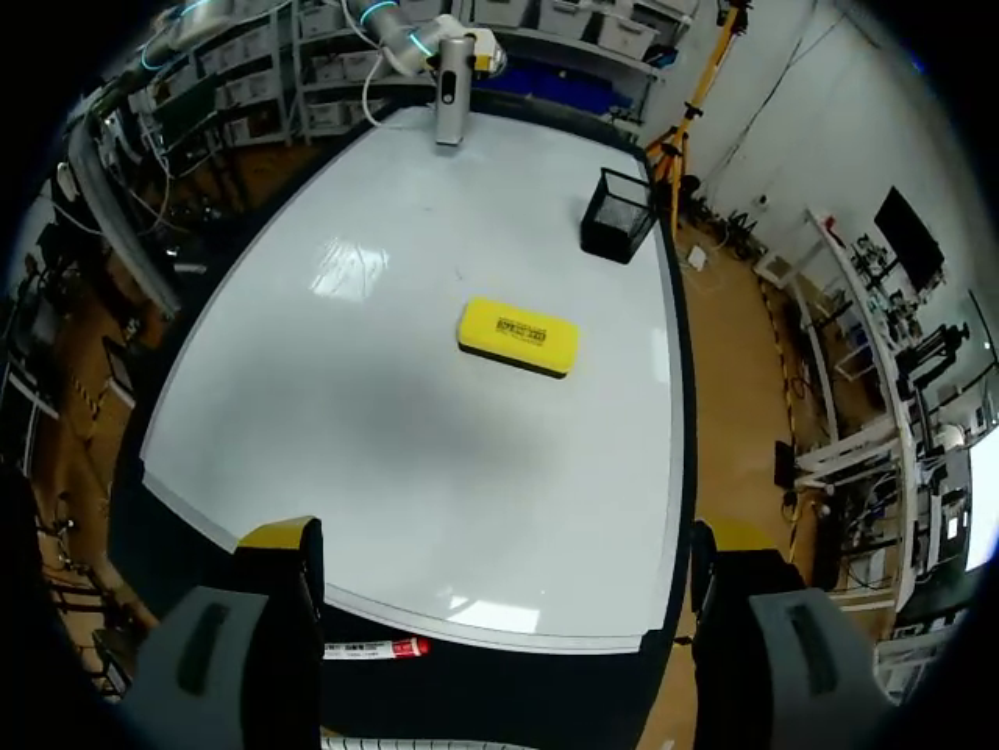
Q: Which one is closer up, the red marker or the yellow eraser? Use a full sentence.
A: Measured from the camera, the closer of the red marker and the yellow eraser is the red marker.
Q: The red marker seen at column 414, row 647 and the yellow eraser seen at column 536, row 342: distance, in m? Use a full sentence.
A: Measured point to point, the red marker seen at column 414, row 647 and the yellow eraser seen at column 536, row 342 are 0.284 m apart.
